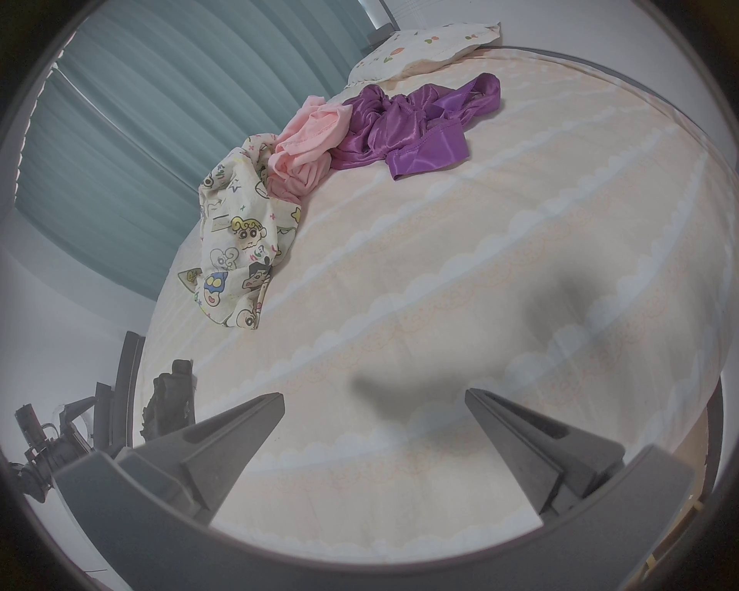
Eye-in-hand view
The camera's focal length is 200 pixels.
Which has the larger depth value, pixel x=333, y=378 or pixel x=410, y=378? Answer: pixel x=333, y=378
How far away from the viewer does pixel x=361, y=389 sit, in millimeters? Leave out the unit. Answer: 123
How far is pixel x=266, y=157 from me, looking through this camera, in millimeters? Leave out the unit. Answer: 229
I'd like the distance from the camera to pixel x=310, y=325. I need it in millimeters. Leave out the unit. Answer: 168
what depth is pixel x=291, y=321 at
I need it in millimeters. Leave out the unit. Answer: 182
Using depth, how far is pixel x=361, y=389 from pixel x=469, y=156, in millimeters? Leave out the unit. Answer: 230
